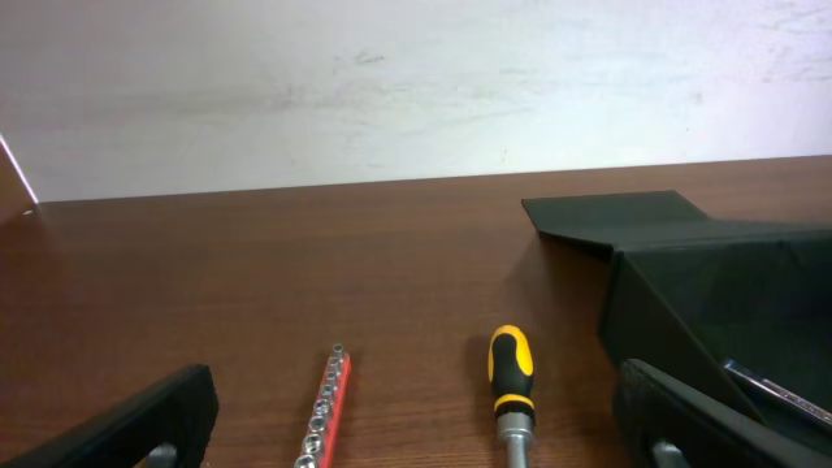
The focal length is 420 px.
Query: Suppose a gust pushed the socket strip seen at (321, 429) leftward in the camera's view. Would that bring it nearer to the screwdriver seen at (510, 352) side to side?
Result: no
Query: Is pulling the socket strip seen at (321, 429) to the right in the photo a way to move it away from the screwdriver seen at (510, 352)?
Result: no
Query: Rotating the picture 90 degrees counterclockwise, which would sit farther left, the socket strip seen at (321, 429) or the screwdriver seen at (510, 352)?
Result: the screwdriver
